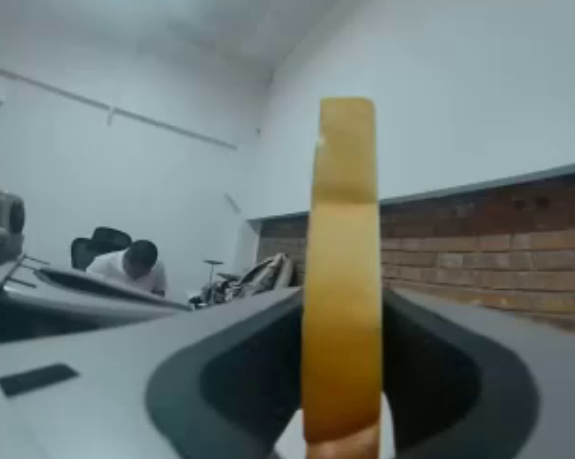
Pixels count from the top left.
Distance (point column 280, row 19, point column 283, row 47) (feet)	1.2
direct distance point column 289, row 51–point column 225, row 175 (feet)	4.4
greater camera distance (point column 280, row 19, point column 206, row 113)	point column 206, row 113
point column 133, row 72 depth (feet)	7.6
